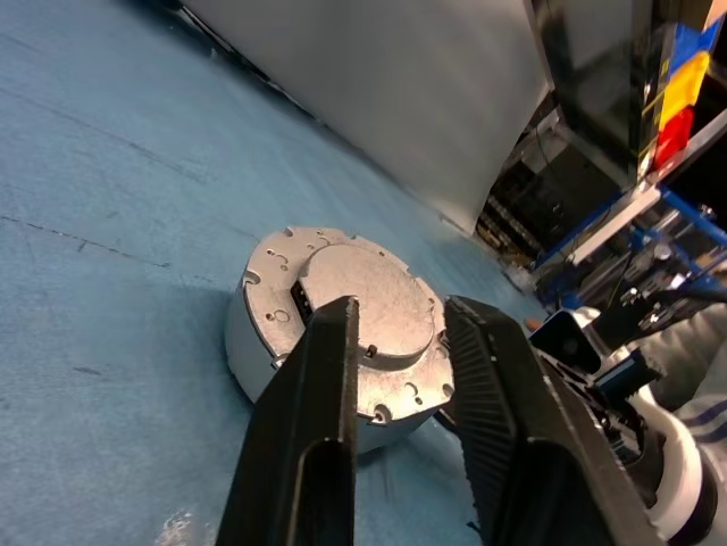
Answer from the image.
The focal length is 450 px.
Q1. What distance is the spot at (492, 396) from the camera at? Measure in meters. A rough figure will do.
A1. 0.07 m

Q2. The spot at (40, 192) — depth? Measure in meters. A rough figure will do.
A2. 0.16 m

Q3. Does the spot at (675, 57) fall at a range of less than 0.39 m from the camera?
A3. No

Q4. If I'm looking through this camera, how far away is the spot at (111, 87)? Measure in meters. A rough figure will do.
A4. 0.26 m

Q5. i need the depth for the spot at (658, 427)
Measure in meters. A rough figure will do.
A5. 0.21 m

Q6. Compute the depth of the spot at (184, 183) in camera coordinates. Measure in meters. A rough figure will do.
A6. 0.24 m

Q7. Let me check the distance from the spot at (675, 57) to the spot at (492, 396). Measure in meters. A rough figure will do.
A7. 0.86 m

